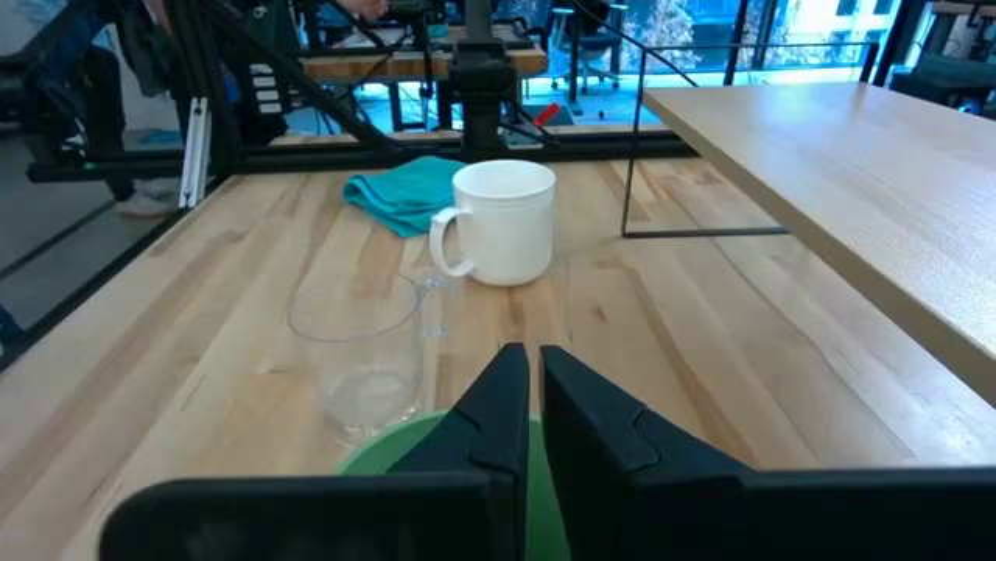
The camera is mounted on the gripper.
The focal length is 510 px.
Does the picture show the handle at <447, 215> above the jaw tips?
yes
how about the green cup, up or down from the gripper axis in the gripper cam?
down
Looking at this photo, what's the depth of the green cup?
14.8 centimeters
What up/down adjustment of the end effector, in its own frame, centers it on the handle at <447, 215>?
down 3.6 centimeters
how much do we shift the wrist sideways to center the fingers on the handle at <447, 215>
left 4.8 centimeters
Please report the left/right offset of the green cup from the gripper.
left 4.5 centimeters
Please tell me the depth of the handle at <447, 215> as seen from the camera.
39.4 centimeters
